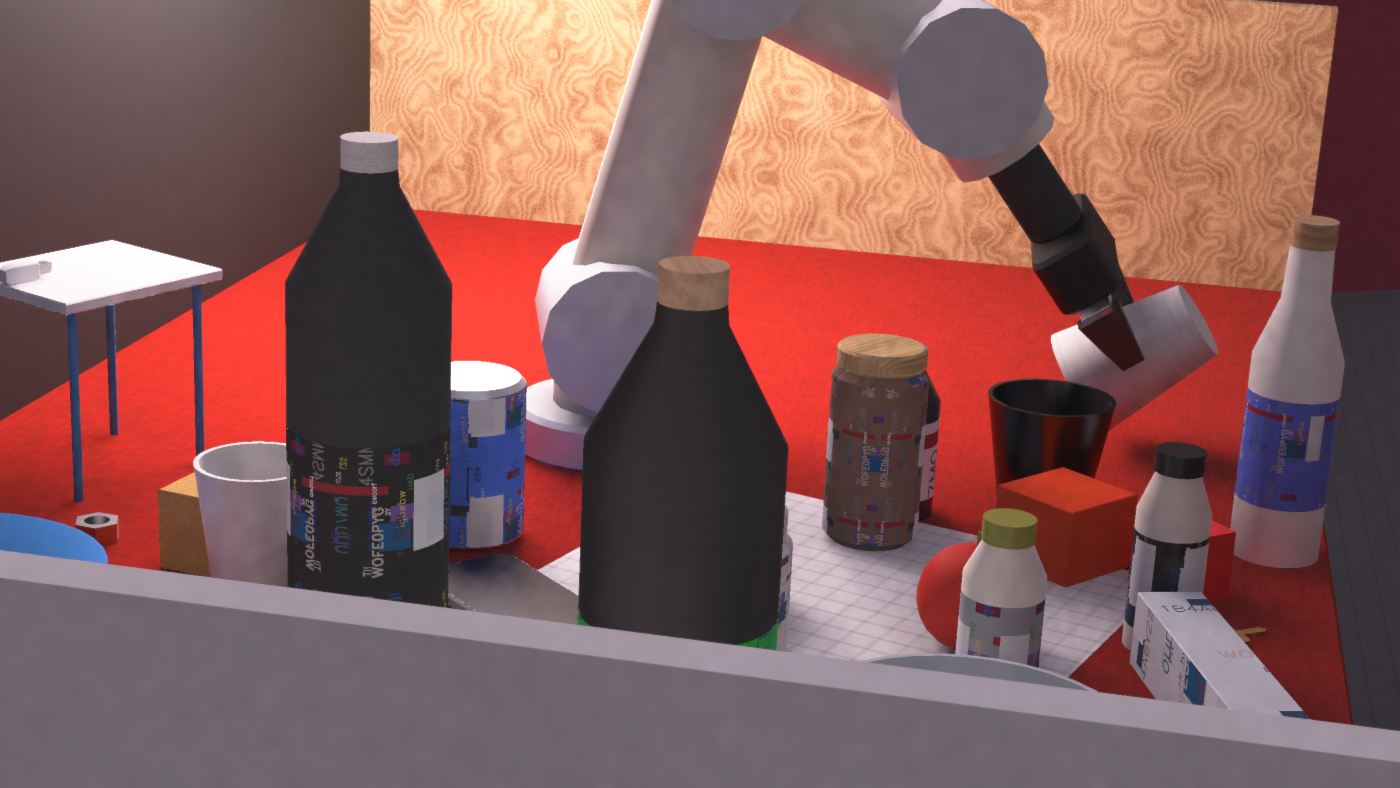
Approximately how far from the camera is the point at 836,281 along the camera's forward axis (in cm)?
218.4

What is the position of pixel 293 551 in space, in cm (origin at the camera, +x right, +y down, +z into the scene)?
(-21.9, 8.5, 121.1)

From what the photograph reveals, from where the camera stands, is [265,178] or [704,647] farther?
[265,178]

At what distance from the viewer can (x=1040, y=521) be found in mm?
1455

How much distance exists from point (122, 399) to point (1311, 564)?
89.1 centimetres

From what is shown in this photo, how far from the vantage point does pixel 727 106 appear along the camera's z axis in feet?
5.19

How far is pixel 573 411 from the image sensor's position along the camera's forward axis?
64.48 inches

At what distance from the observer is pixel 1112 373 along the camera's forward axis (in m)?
1.67

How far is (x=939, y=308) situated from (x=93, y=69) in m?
0.80

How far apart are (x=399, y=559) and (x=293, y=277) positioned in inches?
6.29

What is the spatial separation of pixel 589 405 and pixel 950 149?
314mm

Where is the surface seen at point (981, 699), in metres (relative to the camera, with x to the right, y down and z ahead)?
(0.078, 0.085, 0.622)

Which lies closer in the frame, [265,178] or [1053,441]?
[1053,441]

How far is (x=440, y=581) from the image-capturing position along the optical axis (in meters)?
1.23

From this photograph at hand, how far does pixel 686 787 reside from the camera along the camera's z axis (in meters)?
0.64

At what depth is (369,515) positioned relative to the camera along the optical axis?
1.18 meters

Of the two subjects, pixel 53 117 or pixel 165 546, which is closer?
pixel 165 546
